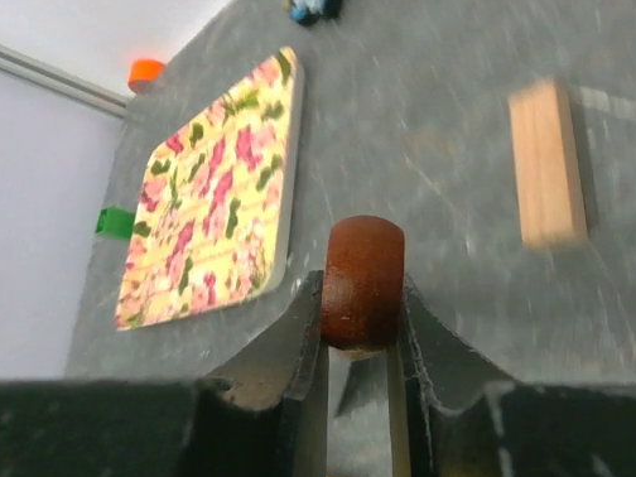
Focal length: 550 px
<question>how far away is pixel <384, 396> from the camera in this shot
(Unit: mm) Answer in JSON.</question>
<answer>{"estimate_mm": 290}</answer>
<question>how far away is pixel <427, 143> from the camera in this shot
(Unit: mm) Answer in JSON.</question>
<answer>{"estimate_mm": 313}</answer>
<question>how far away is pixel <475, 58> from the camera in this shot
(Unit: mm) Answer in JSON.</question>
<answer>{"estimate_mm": 300}</answer>
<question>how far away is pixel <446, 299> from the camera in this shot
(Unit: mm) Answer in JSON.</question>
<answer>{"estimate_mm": 273}</answer>
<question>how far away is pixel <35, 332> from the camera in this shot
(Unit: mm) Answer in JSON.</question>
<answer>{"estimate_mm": 819}</answer>
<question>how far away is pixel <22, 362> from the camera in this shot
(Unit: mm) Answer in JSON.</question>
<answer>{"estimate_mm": 801}</answer>
